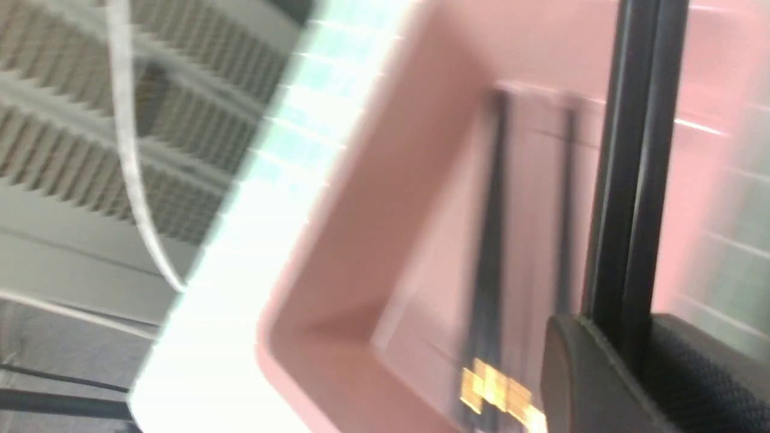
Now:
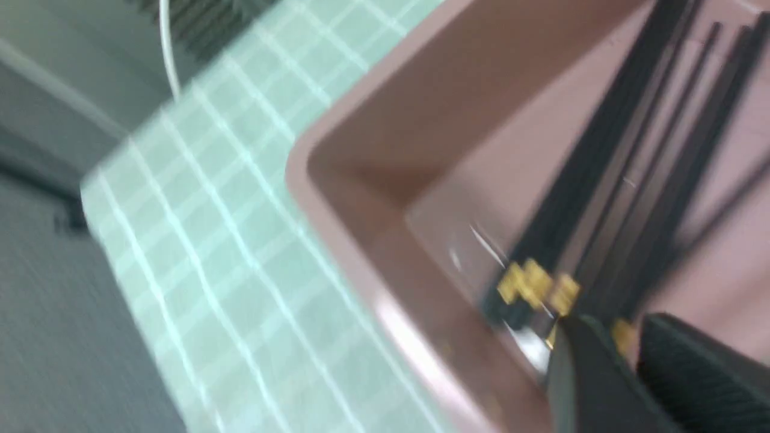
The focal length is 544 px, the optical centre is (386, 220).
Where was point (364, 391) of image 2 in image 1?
out of view
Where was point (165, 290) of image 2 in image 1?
out of view
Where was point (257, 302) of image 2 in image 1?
out of view
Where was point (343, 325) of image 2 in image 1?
out of view
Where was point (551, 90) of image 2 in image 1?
[443, 200]
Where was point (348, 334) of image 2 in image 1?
out of view
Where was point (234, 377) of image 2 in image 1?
out of view
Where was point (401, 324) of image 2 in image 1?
out of view
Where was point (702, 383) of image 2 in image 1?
on the gripper
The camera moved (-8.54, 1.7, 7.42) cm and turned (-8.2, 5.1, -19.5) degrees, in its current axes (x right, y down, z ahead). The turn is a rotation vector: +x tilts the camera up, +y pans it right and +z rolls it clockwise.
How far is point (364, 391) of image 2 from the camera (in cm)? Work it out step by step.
Match in image 1: out of view, so can't triangulate
Depth ≈ 32.7 cm
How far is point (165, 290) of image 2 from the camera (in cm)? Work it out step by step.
Match in image 1: out of view, so can't triangulate
Depth ≈ 42.3 cm
